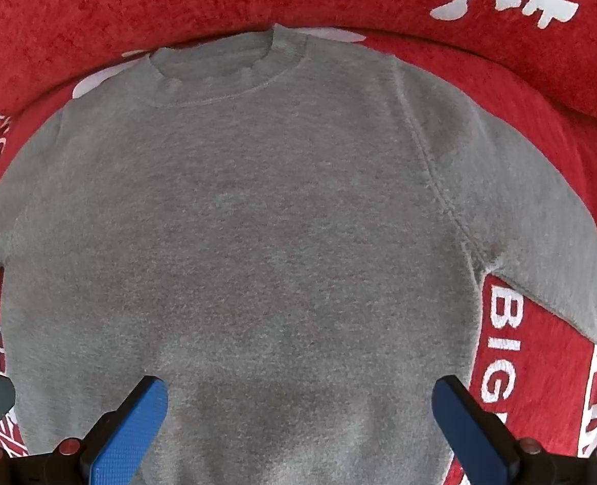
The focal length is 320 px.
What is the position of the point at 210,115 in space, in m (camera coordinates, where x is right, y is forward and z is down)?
(-0.070, 0.236, -0.105)

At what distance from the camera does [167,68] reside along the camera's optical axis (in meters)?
0.254

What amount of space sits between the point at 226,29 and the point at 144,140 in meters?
0.131

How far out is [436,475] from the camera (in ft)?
0.547

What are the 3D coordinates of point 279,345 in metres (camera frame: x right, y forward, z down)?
(-0.012, 0.191, 0.064)

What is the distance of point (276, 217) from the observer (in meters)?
0.211

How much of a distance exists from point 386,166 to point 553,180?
0.171 m

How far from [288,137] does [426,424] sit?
8.91 inches

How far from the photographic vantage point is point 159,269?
0.205 meters

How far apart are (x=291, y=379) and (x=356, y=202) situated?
0.406 feet

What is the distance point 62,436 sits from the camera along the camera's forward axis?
0.582 ft

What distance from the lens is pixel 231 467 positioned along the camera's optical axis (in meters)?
0.171

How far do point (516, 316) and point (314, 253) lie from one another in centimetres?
16.3

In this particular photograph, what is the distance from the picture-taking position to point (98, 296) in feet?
0.658

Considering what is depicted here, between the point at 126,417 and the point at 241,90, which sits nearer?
the point at 126,417

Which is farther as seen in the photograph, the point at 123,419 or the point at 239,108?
the point at 239,108

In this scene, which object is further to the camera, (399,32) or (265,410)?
(399,32)

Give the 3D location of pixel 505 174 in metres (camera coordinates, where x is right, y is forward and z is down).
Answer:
(0.168, 0.216, -0.062)

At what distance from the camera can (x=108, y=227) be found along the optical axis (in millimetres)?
216

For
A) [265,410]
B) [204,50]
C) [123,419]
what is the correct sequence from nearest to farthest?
[123,419] → [265,410] → [204,50]

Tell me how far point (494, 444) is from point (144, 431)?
0.108 m

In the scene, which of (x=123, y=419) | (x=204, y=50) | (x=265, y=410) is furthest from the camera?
(x=204, y=50)

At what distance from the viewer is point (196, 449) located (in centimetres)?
17.4
